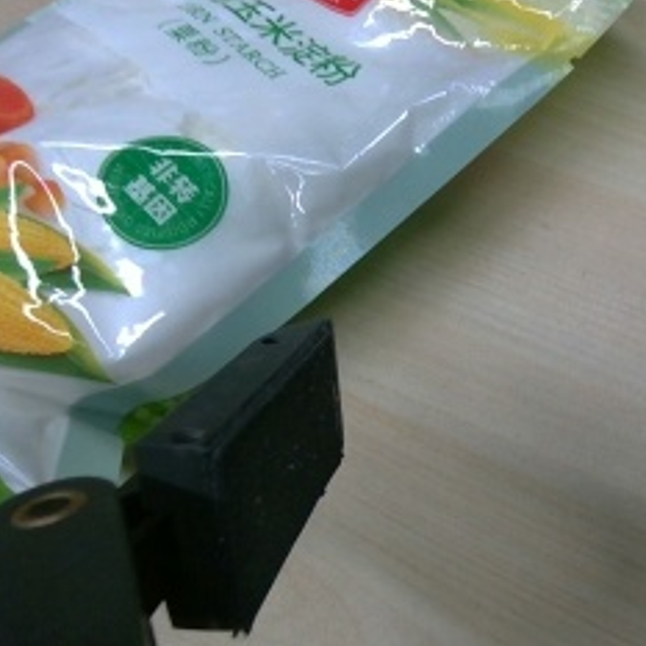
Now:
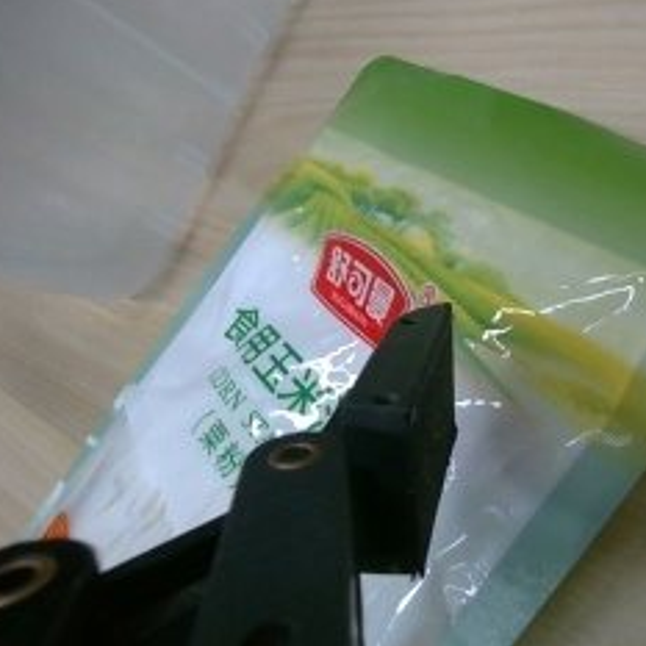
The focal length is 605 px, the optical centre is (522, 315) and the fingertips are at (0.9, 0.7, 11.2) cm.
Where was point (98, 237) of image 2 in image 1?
out of view
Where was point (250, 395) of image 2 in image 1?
[221, 18]
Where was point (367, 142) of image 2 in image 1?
out of view
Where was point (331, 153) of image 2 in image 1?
out of view
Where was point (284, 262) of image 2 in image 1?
out of view
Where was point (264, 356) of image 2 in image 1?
[234, 1]
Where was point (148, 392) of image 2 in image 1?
[89, 6]
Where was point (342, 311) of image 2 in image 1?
out of view
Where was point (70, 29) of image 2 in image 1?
out of view
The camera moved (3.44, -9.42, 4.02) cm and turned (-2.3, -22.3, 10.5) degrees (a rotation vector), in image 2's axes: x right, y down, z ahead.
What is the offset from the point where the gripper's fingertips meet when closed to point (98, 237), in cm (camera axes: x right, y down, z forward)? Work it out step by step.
Match in image 1: out of view, so can't triangulate
Estimated depth ≈ 19.1 cm
Right of the camera ≈ -13.6 cm
Down from the camera ≈ -2.5 cm
From the fingertips = (right, down, depth) − fingertips = (-13.6, -2.5, 19.1) − (0.9, 0.7, 11.2) = (-14.5, -3.2, 7.9) cm
Would closing now pinch that exact spot? no
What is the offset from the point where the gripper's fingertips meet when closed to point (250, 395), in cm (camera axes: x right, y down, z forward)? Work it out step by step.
Match in image 1: (221, 18)
Lens distortion: small
Corrected for the turn = (221, 18) rotated by (2.3, 22.3, -10.5) degrees = (430, 58)
Parallax in y = 58 − 395 = -337 px
Pixels from centre = 58 − 315 = -257 px
Depth = (focal length × move down − pixels from centre × move ahead) ÷ parallax = (605 × (-9.42) − (-257) × 4.02) ÷ (-337) = (-5699.1 − (-1033.14)) ÷ (-337) = -4665.96 ÷ (-337) = 13.8 cm
Right of the camera = (x − centre x) × depth ÷ focal length = (250 − 522) × 13.8 ÷ 605 = -6.2 cm
Down from the camera = (y − centre y) × depth ÷ focal length = (395 − 315) × 13.8 ÷ 605 = 1.8 cm
From the fingertips = (right, down, depth) − fingertips = (-6.2, 1.8, 13.8) − (0.9, 0.7, 11.2) = (-7.1, 1.1, 2.6) cm
Would closing now pinch that exact spot? no
